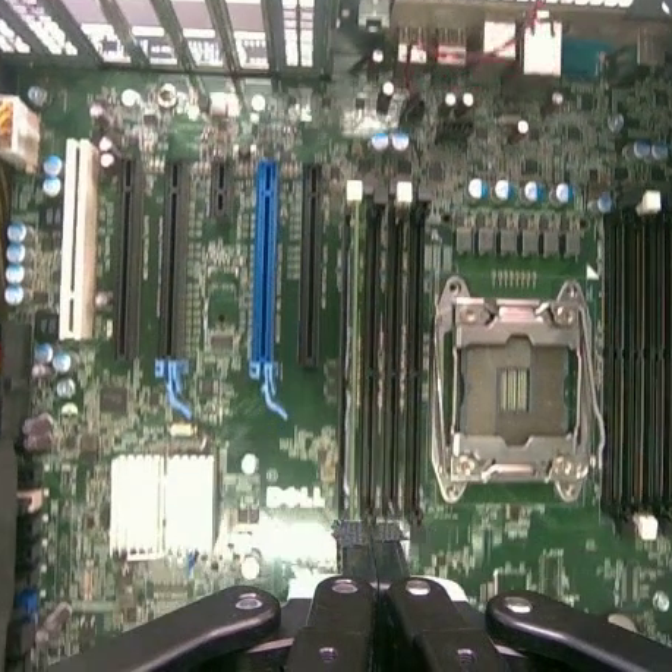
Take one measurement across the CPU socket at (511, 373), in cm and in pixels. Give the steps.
Physical size ≈ 8.4 cm
Endpoints: (510, 482), (513, 299)
Size in pixels = sqrt((513 - 510)^2 + (482 - 299)^2) = 183 px
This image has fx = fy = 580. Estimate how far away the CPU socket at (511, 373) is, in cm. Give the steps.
Depth = focal length * physical size / size in pixels = 580 * 8.4 / 183 = 26.6 cm
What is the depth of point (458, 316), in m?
0.265
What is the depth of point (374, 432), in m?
0.263
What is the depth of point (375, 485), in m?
0.262
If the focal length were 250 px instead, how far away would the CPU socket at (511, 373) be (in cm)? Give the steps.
Depth = focal length * physical size / size in pixels = 250 * 8.4 / 183 = 11.5 cm
